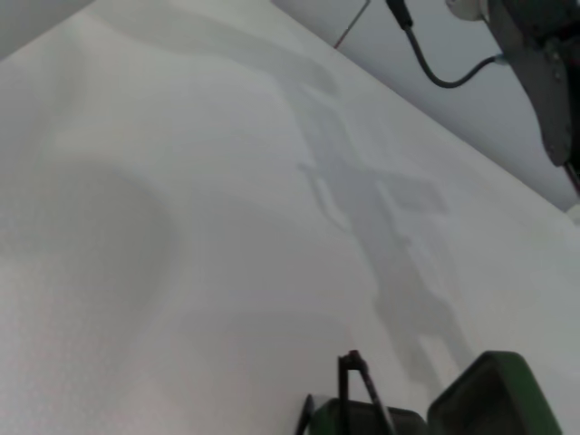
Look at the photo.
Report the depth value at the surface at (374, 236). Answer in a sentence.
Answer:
The depth of the surface at (374, 236) is 402 millimetres.
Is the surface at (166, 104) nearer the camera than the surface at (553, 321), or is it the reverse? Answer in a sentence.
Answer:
When the surface at (166, 104) and the surface at (553, 321) are compared by distance to the camera, the closer is the surface at (166, 104).
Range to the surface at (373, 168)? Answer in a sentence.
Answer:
The camera is separated from the surface at (373, 168) by 475 millimetres.
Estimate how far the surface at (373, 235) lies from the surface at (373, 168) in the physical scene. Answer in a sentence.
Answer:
The surface at (373, 168) and the surface at (373, 235) are 93 millimetres apart.
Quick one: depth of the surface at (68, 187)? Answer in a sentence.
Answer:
The surface at (68, 187) appears at a camera distance of 271 millimetres.
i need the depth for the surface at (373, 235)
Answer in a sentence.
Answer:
The distance from the camera to the surface at (373, 235) comes out to 402 millimetres.
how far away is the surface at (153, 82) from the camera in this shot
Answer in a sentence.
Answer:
The range from the camera to the surface at (153, 82) is 371 millimetres.
